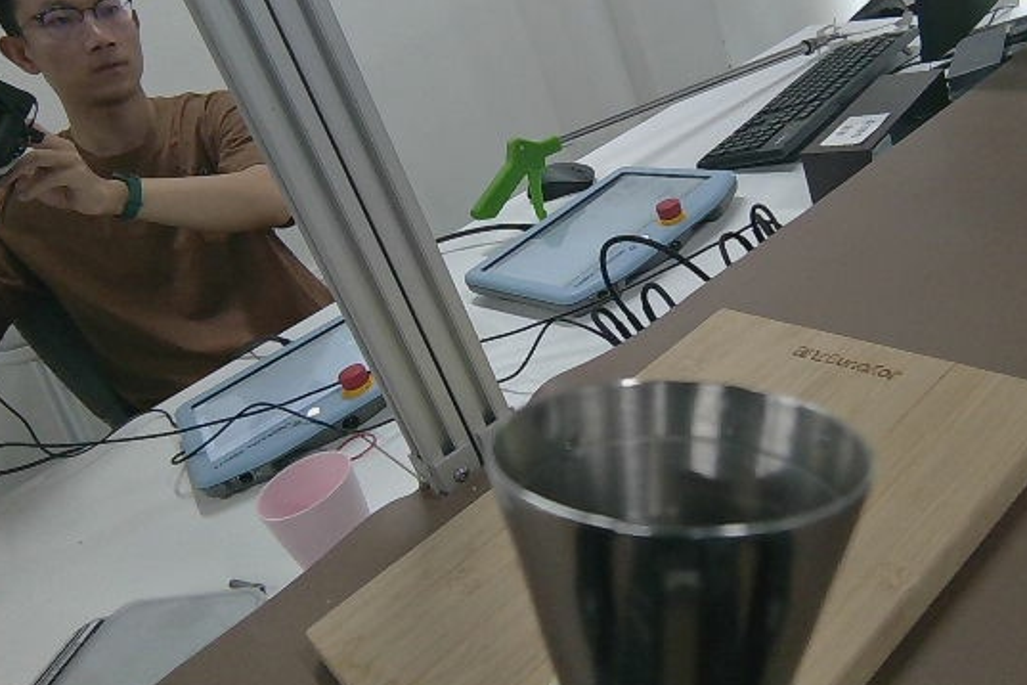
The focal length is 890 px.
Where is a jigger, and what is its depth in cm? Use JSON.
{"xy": [683, 513], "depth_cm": 11.9}
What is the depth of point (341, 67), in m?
0.47
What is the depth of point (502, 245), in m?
1.18
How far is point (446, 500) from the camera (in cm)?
53.7
